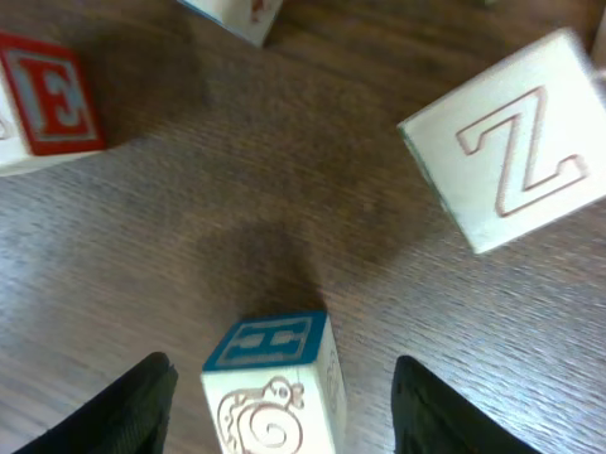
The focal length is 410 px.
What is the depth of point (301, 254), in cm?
12.1
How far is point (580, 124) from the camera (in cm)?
7.2
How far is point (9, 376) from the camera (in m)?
0.159
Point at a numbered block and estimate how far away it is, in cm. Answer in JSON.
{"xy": [523, 150], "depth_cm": 7.5}
